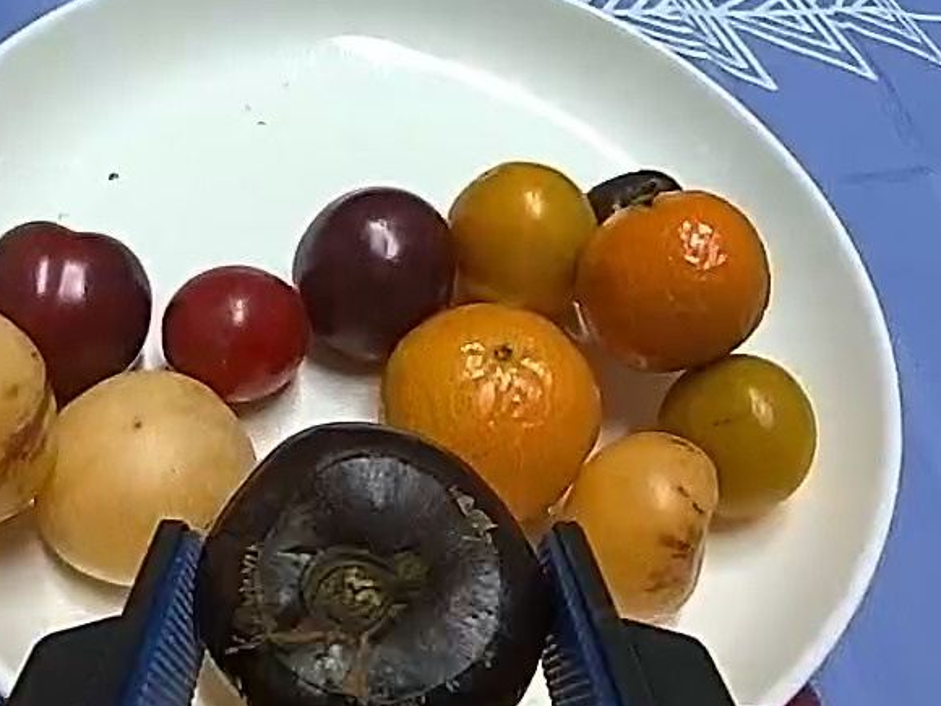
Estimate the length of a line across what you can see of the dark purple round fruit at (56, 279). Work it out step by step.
Physical span ≈ 3.9 cm
Endpoints: (15, 228), (127, 367)
Apparent span = √((127 − 15)² + (367 − 228)²) = 179 px
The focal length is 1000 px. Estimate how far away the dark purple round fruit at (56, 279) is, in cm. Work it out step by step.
Depth = focal length × physical span / apparent span = 1000 × 3.9 / 179 = 21.8 cm
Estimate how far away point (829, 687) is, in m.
0.211
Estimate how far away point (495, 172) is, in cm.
24.3
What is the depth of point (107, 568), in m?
0.186
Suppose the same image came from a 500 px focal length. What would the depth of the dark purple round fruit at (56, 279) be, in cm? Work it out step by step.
Depth = focal length × physical span / apparent span = 500 × 3.9 / 179 = 10.9 cm
